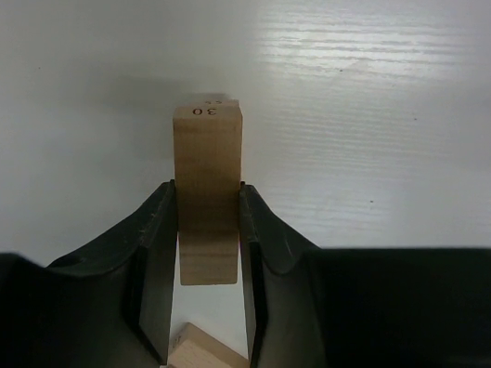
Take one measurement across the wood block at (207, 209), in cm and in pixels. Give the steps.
True span ~ 7.7 cm
Edge pixels: (207, 99), (207, 284)
Span in pixels = 284 - 99 = 185 px
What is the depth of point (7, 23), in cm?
19.1
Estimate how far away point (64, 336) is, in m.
0.049
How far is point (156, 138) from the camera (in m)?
0.208
